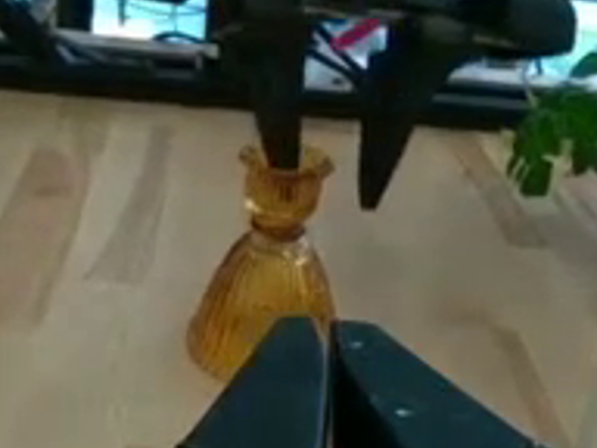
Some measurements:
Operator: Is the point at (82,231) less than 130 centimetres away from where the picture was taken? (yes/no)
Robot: yes
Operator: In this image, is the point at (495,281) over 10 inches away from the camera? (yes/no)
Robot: yes
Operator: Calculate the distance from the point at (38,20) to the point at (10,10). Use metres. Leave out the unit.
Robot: 0.025
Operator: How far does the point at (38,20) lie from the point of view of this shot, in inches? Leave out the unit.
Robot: 29.4
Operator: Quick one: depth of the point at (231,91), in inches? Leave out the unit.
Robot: 29.9
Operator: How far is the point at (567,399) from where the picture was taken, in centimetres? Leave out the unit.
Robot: 45.0
